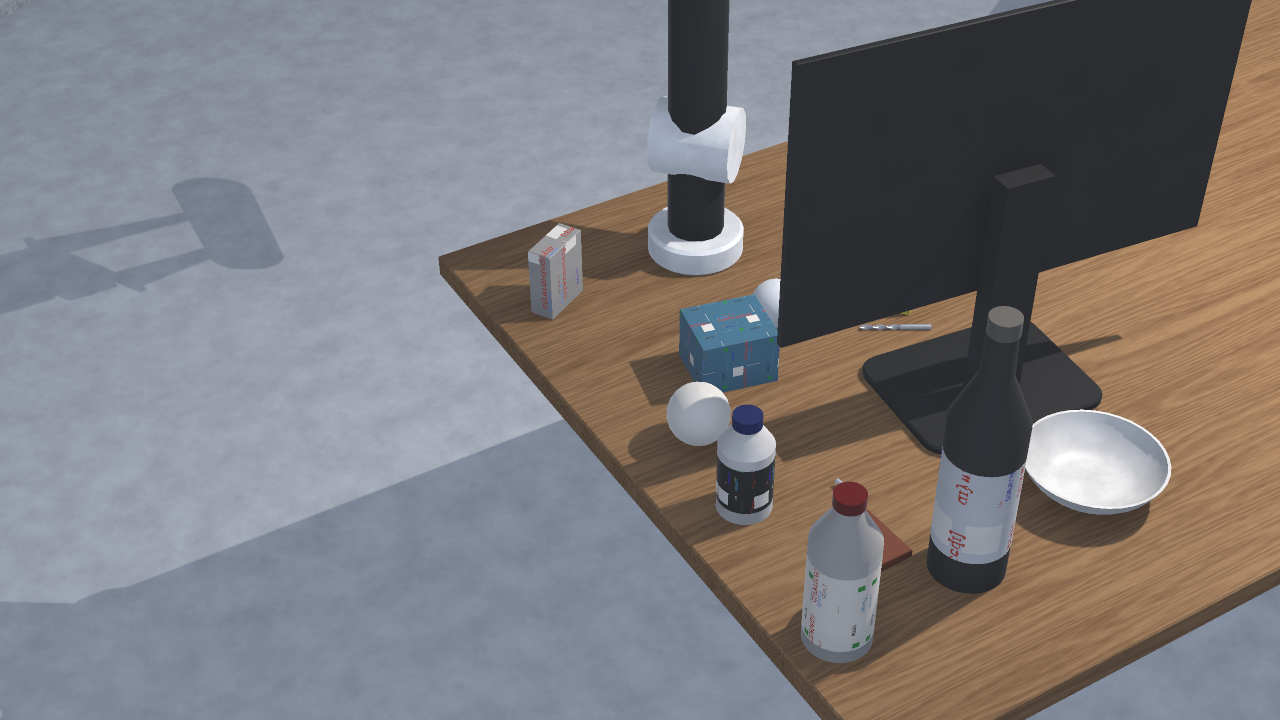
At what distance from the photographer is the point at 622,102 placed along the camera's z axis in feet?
12.104

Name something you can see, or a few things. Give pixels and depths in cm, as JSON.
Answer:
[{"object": "bottle", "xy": [982, 466], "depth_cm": 148.6}, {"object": "monitor", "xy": [994, 177], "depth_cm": 163.8}]

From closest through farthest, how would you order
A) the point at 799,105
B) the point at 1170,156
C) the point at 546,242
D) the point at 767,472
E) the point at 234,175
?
the point at 799,105 < the point at 767,472 < the point at 1170,156 < the point at 546,242 < the point at 234,175

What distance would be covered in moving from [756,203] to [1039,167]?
522 millimetres

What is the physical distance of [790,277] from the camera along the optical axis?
1605 millimetres

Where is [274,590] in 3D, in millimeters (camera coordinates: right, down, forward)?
(-557, 351, 2552)

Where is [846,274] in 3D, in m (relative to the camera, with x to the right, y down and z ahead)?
(0.202, -0.083, 1.635)

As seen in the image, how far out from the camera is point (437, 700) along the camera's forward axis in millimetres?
2382

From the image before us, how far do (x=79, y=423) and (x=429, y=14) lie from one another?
1561 millimetres

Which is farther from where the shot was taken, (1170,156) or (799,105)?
(1170,156)

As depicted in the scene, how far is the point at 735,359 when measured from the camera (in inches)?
70.73

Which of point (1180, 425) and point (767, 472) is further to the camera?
point (1180, 425)

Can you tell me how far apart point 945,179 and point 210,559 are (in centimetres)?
146.2

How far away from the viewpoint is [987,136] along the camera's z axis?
160.6 cm

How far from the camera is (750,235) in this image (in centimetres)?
205.5

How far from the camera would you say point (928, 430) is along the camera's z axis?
1.755 metres

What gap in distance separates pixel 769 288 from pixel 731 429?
30.4cm

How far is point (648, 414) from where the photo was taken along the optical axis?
1.794 m
